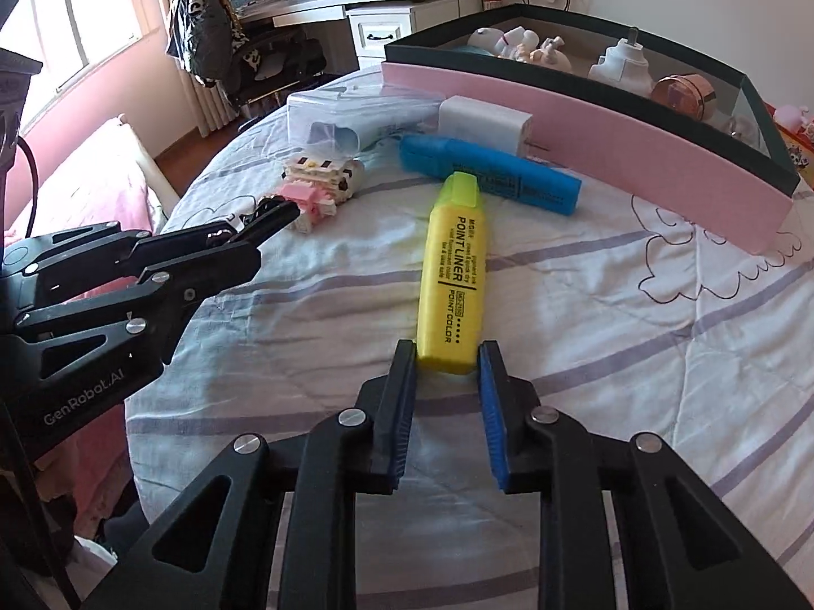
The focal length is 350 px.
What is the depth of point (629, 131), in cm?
15.6
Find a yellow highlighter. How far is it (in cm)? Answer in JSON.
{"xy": [451, 268], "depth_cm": 13.4}
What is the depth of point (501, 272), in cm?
15.0
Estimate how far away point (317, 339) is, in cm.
13.1
